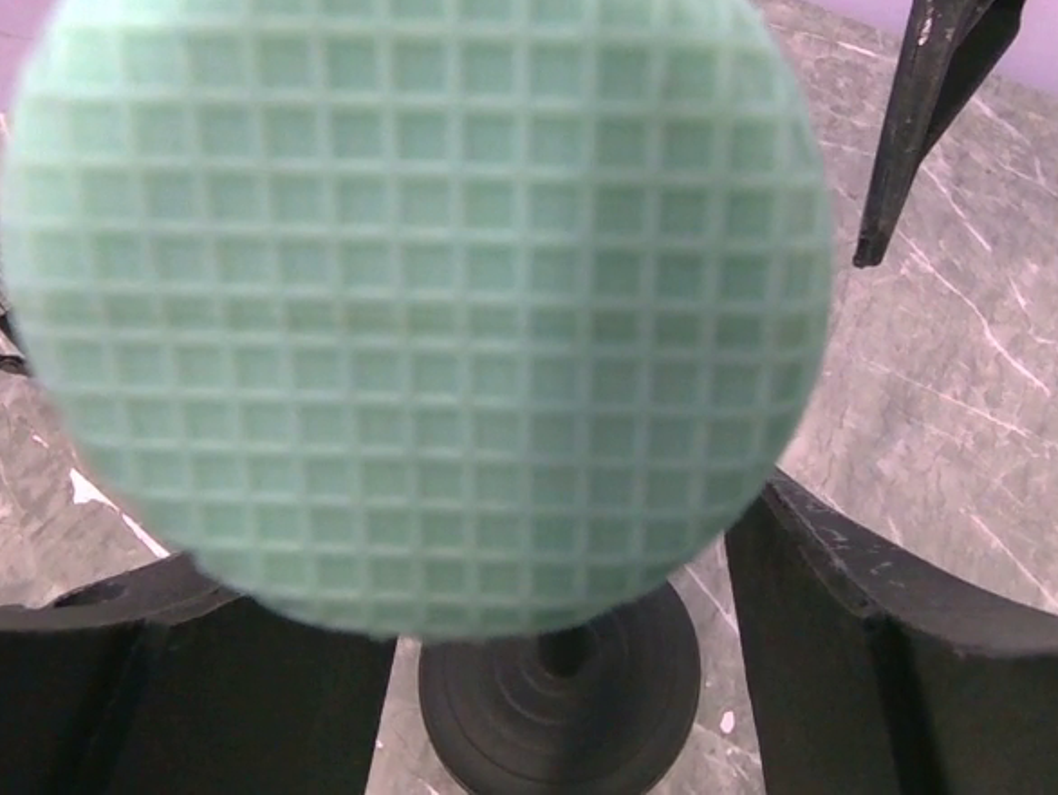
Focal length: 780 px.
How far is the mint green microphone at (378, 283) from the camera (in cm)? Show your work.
True size ≈ 6.9 cm
Edge pixels: (6, 283), (829, 283)
Size in the image = 829 − 6 = 823 px
Distance = focal length × true size ÷ size in the image = 780 × 6.9 ÷ 823 = 6.5 cm
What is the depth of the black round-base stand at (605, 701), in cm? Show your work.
True size ≈ 10.4 cm
Edge pixels: (434, 746), (702, 676)
Size in the image = √((702 − 434)² + (746 − 676)²) = 277 px
Distance = focal length × true size ÷ size in the image = 780 × 10.4 ÷ 277 = 29.3 cm
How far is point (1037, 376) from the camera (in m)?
0.410
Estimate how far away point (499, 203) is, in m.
0.062
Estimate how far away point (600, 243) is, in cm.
6.4
